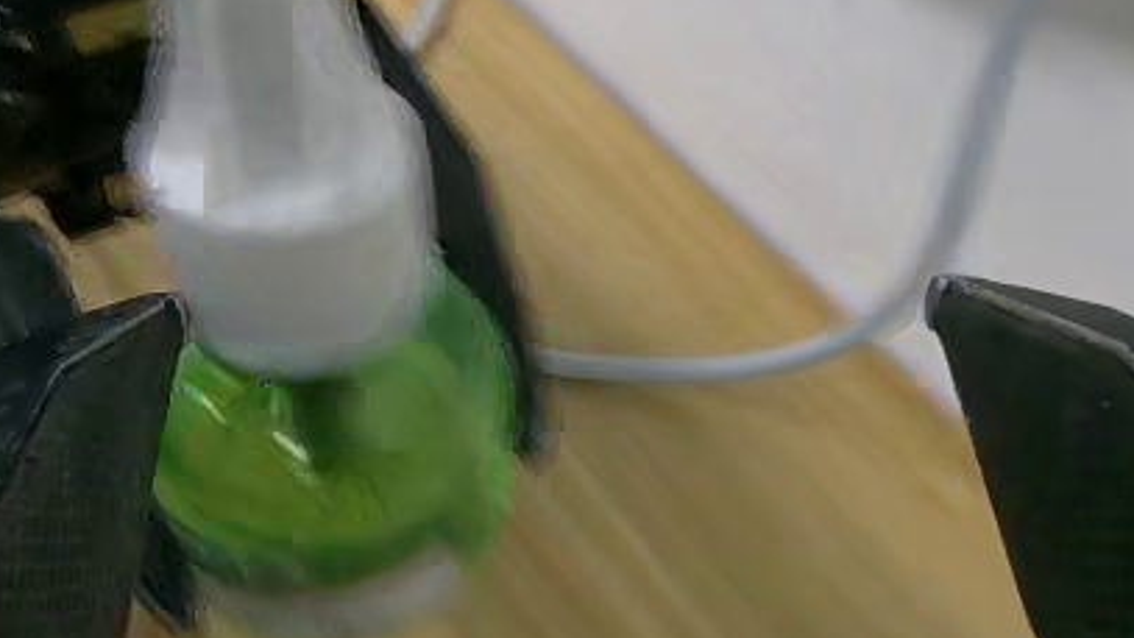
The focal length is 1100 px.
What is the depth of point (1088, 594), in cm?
7.8
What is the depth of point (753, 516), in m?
0.309
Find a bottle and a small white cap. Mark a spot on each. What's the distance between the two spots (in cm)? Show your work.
Bottle: pixel (338, 444), depth ≈ 11.5 cm
Small white cap: pixel (282, 160), depth ≈ 9.8 cm
Gap across the image ≈ 2.9 cm
Depth gap = 11.5 − 9.8 = 1.7 cm
Total distance = √(gap across the image² + depth gap²) = √(2.9² + 1.7²) = 3.4 cm
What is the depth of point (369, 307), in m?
0.108
